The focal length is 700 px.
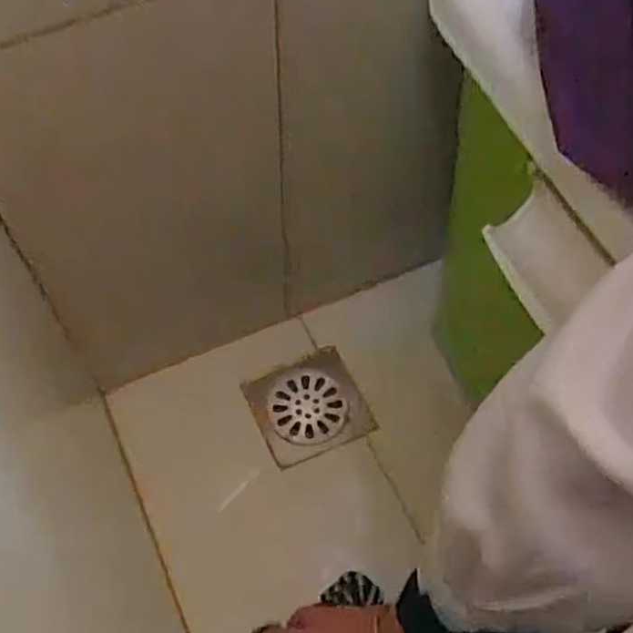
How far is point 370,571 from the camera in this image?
781mm

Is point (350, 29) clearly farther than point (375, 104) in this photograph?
No

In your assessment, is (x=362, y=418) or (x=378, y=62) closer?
(x=378, y=62)

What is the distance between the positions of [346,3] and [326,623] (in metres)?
0.417

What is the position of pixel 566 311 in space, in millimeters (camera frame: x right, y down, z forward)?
(133, -2, 390)

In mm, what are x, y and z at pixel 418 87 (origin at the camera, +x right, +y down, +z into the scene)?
(72, -162, 537)

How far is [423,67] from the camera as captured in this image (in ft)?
1.713

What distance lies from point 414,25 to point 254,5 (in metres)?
0.115

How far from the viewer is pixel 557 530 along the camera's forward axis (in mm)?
279

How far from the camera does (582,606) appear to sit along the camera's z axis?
0.288 m

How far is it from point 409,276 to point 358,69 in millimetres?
256

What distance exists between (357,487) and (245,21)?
0.507 meters

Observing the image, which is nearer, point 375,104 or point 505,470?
point 505,470

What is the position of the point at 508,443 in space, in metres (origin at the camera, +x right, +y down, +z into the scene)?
(0.075, 0.050, 0.277)

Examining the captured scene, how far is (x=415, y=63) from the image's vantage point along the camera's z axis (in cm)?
51.6

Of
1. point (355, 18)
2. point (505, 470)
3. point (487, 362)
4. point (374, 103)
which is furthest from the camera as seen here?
point (487, 362)

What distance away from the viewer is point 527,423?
267mm

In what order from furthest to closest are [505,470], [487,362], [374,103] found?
[487,362]
[374,103]
[505,470]

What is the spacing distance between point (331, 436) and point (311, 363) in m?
0.078

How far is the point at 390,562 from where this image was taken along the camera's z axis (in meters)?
0.781

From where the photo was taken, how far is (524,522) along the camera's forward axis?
0.285 meters

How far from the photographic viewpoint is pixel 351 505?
781mm

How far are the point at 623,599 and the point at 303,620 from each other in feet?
0.948
